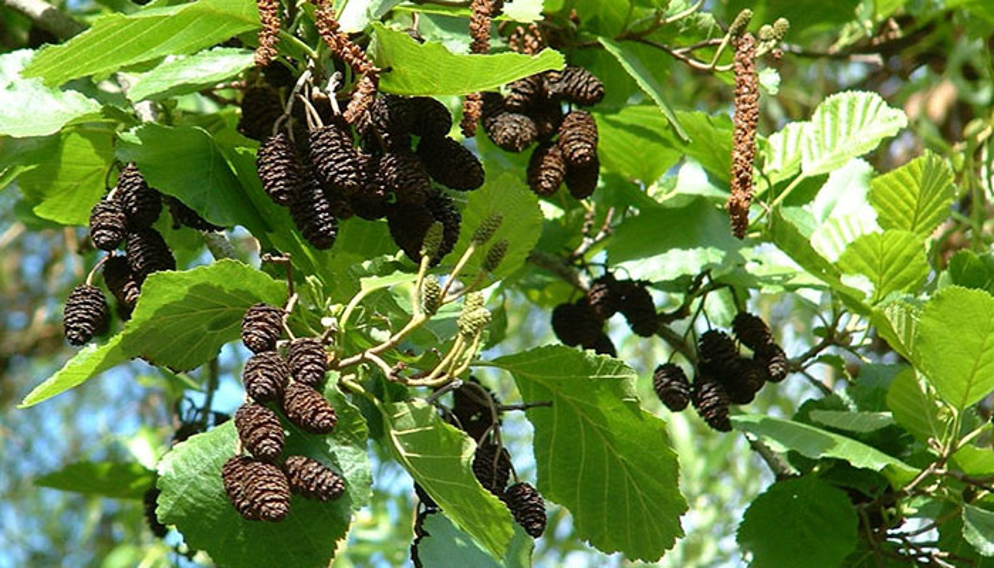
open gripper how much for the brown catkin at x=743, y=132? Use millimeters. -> 5 millimeters
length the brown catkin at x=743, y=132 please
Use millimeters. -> 51 millimeters
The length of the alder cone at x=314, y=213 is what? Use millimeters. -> 19 millimeters
